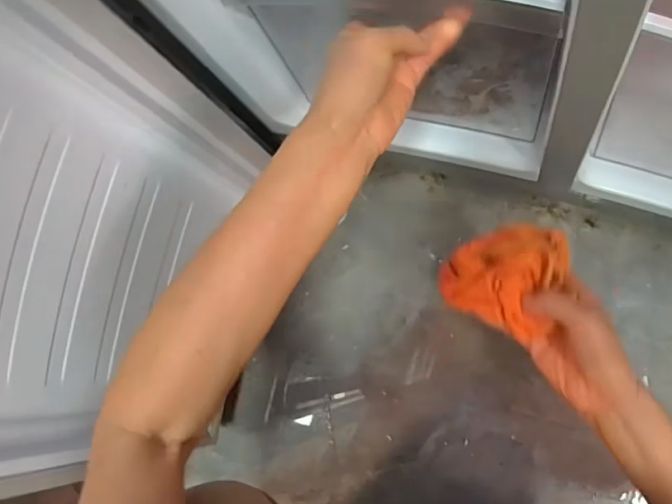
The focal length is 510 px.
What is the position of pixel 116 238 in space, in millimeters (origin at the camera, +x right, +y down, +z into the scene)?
(-189, -14, 406)

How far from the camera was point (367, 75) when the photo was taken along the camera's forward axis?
1.003ft

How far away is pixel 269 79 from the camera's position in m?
0.533

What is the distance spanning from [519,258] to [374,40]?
0.198m

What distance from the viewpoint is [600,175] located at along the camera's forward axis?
19.77 inches

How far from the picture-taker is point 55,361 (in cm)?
35.8

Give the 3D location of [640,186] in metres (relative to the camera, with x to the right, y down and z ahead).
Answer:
(0.339, -0.080, 0.492)

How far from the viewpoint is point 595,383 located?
34.5 cm

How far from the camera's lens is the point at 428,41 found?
0.359 metres

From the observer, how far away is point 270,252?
0.995ft

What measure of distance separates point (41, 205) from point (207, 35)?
24.3 cm

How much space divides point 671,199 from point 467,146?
0.809 ft

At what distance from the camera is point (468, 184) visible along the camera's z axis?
2.140ft

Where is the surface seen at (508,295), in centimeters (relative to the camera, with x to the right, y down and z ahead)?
(13.5, 3.4, 38.1)

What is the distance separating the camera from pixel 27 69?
0.281 metres
